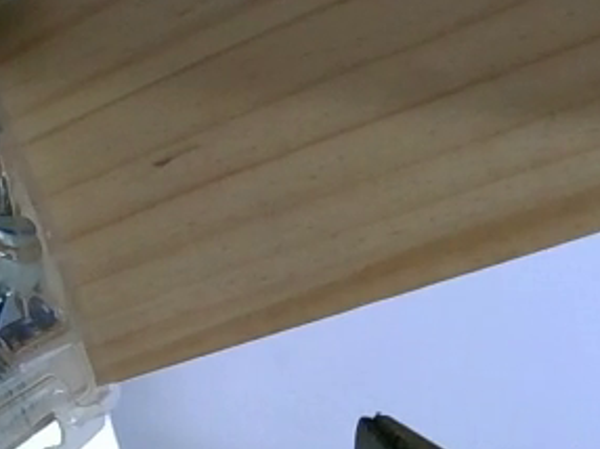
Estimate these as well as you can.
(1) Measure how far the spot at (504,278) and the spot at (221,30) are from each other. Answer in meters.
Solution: Around 0.514 m.
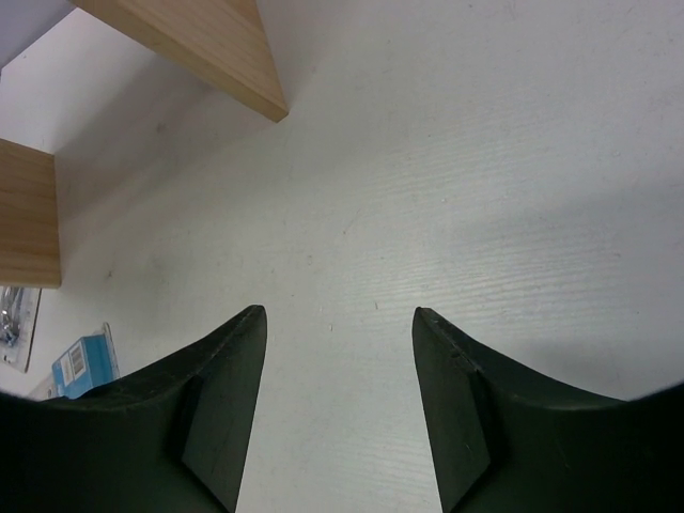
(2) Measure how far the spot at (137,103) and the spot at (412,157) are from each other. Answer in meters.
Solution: Around 0.366 m.
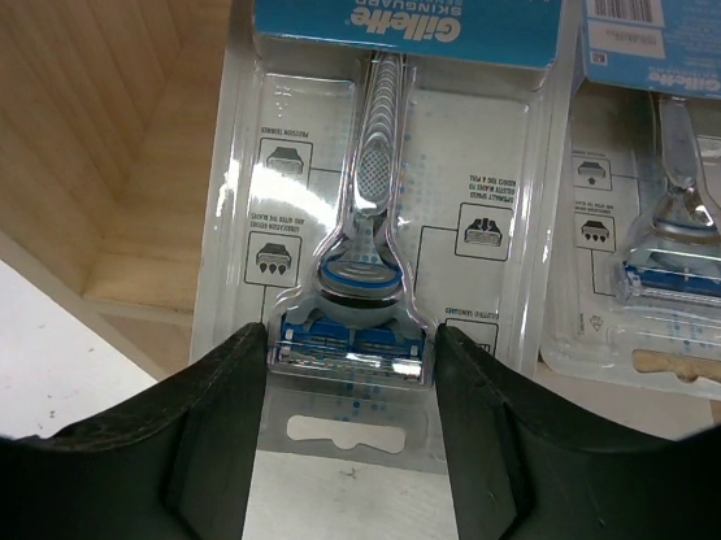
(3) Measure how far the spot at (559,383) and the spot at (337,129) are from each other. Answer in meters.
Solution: Around 0.116 m.
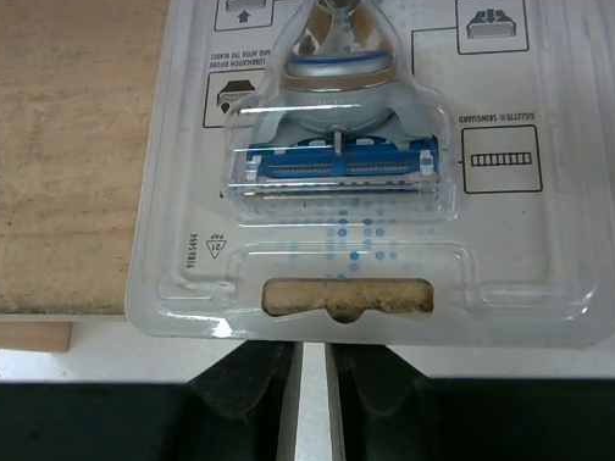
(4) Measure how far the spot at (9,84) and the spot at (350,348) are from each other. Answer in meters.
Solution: Around 0.118 m.
